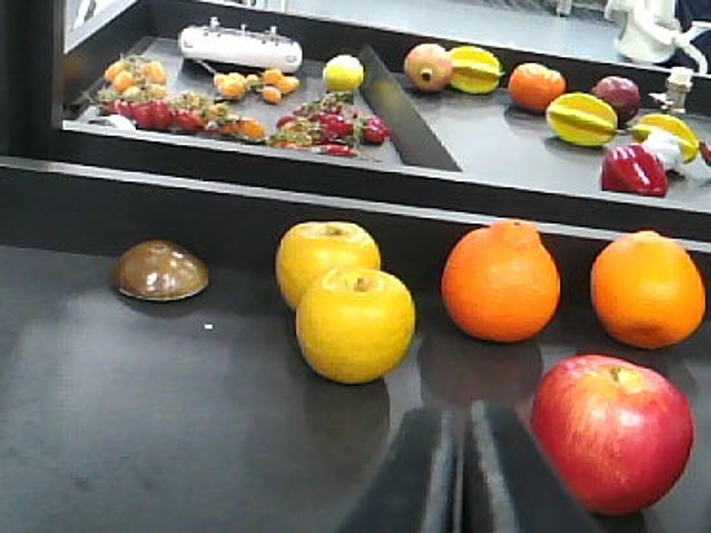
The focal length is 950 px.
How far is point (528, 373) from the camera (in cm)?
73.1
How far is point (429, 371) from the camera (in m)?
0.706
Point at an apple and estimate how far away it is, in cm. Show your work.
Position in the image: (612, 426)
Edges: (552, 368), (669, 486)
Size in pixels = sqrt((669 - 552)^2 + (486 - 368)^2) = 166 px
Physical size: about 9.6 cm
Distance from the camera = focal length * physical size / size in pixels = 950 * 9.6 / 166 = 54.9 cm
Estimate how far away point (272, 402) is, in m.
0.626
